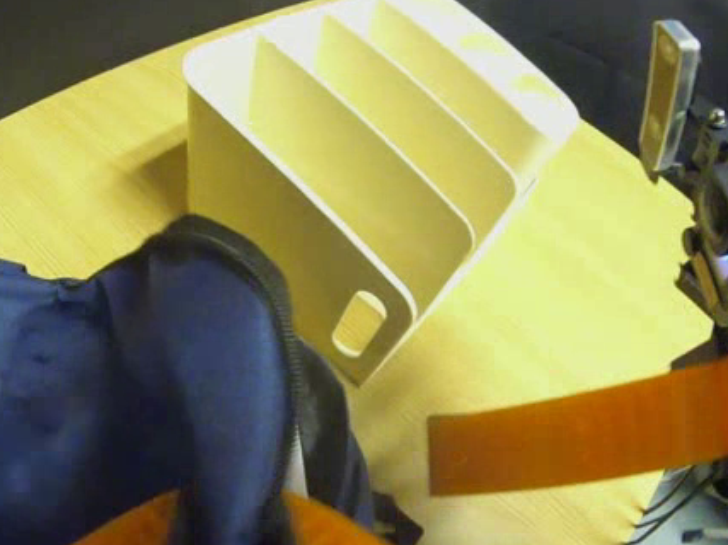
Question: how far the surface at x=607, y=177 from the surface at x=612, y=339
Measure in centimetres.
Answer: About 28.2 centimetres

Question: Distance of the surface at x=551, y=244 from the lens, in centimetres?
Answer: About 58.1 centimetres

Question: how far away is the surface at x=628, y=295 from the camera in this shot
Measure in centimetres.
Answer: About 57.5 centimetres

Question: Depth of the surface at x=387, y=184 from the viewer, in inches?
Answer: About 15.8 inches

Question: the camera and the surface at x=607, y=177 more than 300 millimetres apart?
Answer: Yes

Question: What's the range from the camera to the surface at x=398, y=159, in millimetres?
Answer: About 381 millimetres

